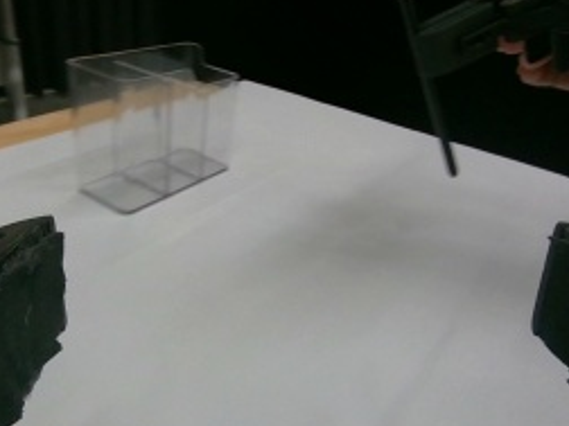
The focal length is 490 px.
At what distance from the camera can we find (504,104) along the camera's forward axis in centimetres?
81.4

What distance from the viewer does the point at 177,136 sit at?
371mm

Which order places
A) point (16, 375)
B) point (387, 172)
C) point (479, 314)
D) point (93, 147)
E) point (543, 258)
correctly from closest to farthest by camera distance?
point (16, 375) < point (479, 314) < point (93, 147) < point (543, 258) < point (387, 172)

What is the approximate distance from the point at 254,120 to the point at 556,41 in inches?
13.98

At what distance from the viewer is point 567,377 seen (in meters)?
0.283

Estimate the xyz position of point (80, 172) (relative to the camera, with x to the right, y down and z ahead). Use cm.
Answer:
(-15.7, -3.1, 36.7)

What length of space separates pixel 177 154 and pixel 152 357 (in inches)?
7.09

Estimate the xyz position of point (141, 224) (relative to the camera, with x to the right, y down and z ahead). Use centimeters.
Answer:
(-10.5, 0.8, 35.1)

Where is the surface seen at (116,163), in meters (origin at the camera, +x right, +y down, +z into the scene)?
(-0.121, -0.036, 0.346)

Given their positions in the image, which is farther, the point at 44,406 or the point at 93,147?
the point at 93,147

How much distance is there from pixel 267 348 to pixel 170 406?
0.063 meters

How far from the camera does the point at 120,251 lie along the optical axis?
320 millimetres

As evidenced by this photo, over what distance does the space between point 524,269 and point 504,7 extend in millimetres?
202

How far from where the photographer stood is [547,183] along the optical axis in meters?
0.531

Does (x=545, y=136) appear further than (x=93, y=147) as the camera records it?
Yes

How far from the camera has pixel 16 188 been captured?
1.211 feet

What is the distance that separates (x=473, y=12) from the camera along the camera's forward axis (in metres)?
0.257

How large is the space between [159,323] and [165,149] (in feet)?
0.490

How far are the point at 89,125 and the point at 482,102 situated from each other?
2.198 feet

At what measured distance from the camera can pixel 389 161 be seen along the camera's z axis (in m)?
0.524

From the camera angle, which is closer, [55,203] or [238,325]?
[238,325]

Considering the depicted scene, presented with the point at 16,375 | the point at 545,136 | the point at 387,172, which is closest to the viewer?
the point at 16,375

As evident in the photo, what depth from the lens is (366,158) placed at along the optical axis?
1.704 feet
